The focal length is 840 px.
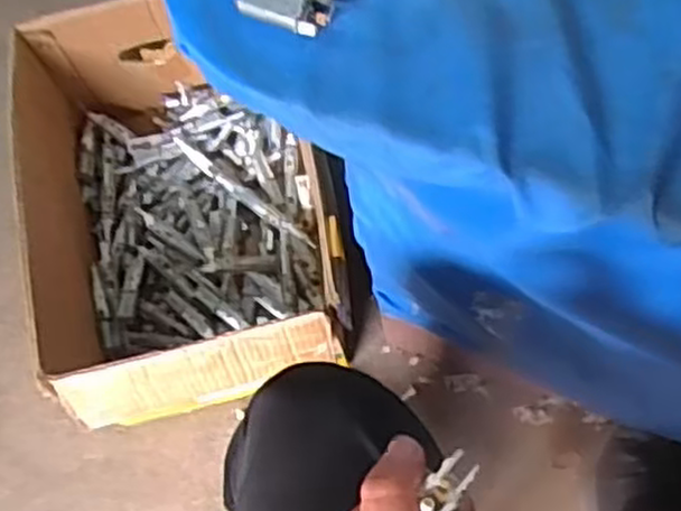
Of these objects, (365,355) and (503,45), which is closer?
(503,45)

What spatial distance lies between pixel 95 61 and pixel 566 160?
80.8cm

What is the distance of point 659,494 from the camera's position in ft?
2.433

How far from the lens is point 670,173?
37.3 cm

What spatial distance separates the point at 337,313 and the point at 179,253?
286 millimetres

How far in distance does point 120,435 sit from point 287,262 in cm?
28.9

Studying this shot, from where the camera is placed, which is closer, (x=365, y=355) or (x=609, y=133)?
(x=609, y=133)

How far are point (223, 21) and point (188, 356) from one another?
1.540 ft

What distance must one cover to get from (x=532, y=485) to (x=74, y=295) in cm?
57.3

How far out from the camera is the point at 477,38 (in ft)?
1.368

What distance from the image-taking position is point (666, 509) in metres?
0.730

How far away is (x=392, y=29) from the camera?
425mm

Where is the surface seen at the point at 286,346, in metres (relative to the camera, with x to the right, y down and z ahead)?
(-0.051, 0.093, 0.840)

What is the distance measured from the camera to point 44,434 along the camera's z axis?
1.033 meters

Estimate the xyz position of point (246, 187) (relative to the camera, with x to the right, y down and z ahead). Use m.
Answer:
(-0.112, -0.082, 1.085)

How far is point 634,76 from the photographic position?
0.393m

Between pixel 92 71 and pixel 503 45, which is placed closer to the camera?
pixel 503 45

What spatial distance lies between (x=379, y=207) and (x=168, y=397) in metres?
0.357

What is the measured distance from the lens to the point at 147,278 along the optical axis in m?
1.042

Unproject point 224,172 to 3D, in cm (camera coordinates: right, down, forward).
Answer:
(-14.1, -10.2, 109.7)

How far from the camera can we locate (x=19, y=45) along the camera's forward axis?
1.005 m
